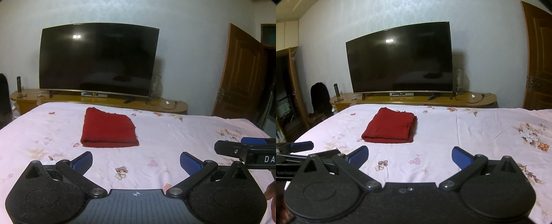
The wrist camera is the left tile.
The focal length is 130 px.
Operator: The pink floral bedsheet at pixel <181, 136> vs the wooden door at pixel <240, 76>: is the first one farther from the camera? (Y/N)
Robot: N
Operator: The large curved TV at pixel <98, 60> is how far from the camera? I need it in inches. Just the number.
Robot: 44.8
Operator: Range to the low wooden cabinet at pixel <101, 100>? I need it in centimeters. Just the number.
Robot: 121.8
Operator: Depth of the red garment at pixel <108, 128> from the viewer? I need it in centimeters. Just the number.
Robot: 52.9
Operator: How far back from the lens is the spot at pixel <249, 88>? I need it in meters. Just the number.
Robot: 1.430
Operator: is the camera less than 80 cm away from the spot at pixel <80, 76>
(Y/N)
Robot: N
